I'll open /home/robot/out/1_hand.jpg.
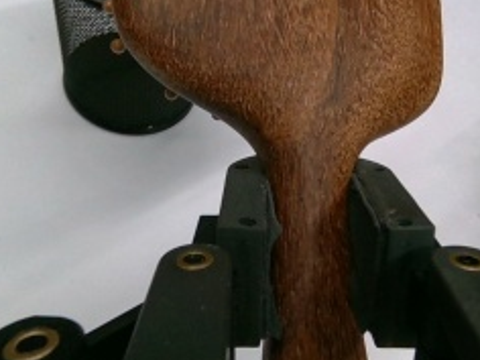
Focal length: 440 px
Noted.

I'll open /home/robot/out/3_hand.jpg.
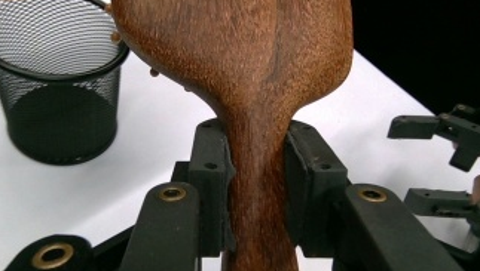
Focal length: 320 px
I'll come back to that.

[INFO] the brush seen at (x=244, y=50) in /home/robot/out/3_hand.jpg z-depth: 4.0 in
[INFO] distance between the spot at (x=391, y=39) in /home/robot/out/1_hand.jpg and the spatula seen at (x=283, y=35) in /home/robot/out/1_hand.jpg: 1.0 in
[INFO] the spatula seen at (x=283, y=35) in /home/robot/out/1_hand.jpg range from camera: 4.0 in
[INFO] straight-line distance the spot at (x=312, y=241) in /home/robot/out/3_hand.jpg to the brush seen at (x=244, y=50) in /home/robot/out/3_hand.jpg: 2.4 in
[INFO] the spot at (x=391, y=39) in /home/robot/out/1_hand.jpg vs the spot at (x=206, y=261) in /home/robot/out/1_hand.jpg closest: The spot at (x=206, y=261) in /home/robot/out/1_hand.jpg
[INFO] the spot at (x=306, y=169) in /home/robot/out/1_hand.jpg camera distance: 4.0 in
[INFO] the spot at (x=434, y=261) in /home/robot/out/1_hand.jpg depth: 2.8 in
